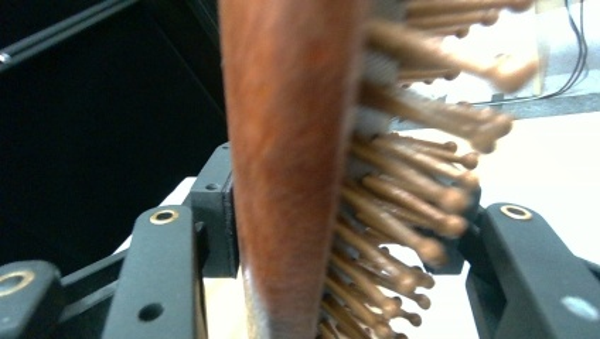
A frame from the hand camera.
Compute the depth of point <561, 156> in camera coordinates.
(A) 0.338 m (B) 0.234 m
B
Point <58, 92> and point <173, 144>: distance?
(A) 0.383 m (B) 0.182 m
A
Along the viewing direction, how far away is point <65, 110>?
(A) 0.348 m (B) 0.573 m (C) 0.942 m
C
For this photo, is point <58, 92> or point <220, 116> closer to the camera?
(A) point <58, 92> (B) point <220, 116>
A
